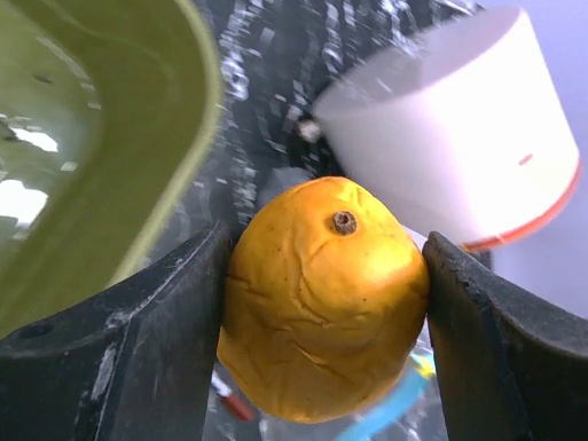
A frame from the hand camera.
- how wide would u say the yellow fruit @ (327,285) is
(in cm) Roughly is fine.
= 5
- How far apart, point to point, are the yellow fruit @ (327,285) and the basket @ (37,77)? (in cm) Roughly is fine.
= 35
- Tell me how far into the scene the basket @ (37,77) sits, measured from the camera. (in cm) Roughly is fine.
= 37
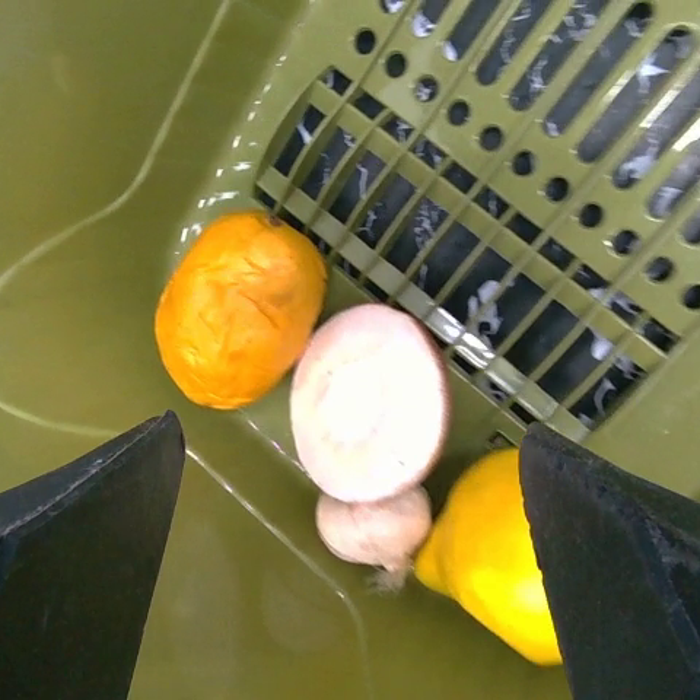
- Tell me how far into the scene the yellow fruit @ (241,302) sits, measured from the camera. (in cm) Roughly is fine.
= 23
